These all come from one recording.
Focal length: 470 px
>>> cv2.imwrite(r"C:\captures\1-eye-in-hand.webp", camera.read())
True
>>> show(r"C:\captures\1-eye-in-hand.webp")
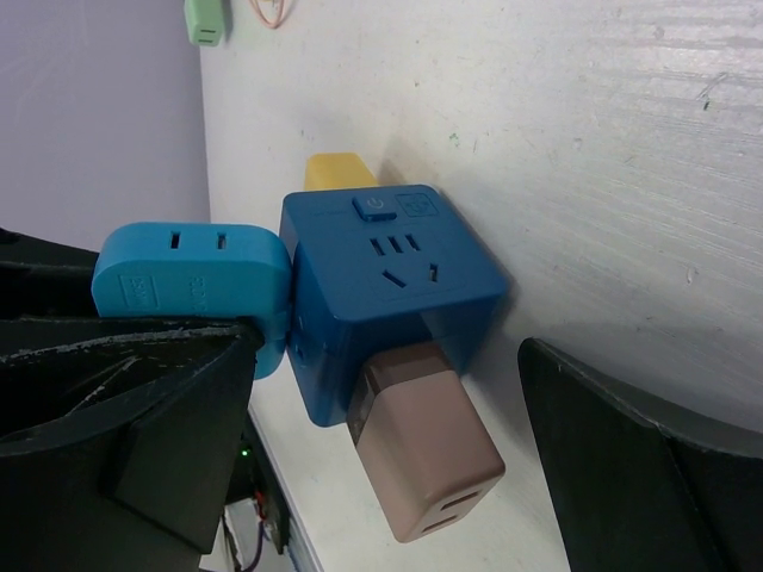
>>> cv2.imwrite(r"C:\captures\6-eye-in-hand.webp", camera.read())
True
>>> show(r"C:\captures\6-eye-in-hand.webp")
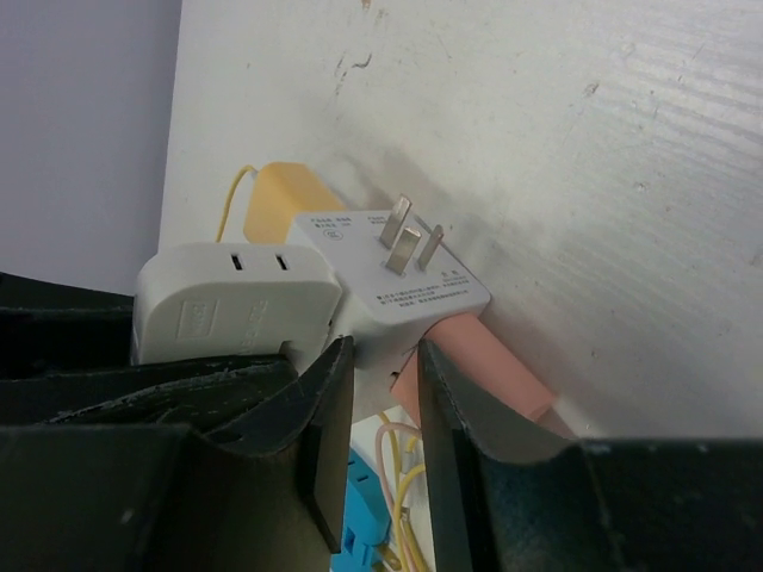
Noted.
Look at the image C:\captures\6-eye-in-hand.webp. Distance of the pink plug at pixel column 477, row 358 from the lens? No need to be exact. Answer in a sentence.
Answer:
The camera depth at the pink plug at pixel column 477, row 358 is 15 cm.
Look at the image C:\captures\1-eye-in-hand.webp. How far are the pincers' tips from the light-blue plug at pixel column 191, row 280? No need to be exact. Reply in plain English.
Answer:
Distance from the fingertips to the light-blue plug at pixel column 191, row 280: 6 cm.
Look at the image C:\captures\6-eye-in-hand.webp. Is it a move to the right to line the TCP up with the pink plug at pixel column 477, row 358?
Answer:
Yes
